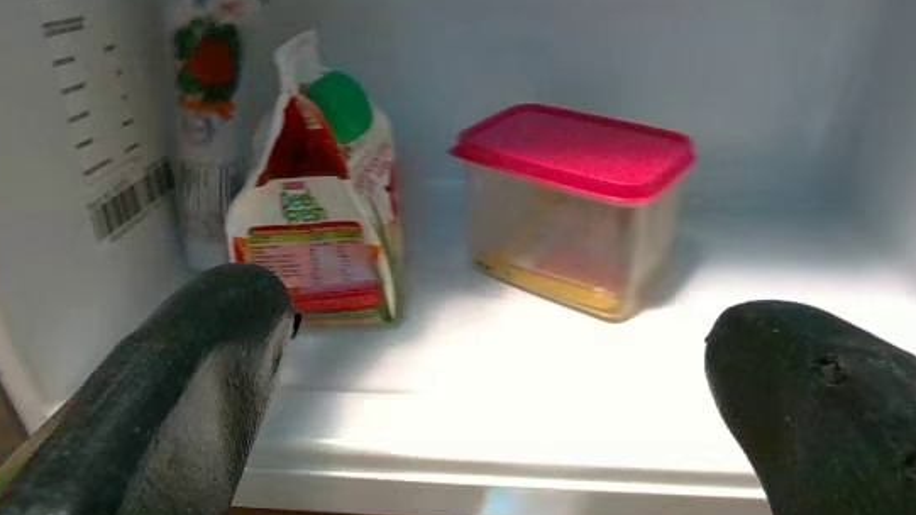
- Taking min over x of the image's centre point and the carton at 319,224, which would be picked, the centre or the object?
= the object
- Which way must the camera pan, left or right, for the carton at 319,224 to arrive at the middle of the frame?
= left
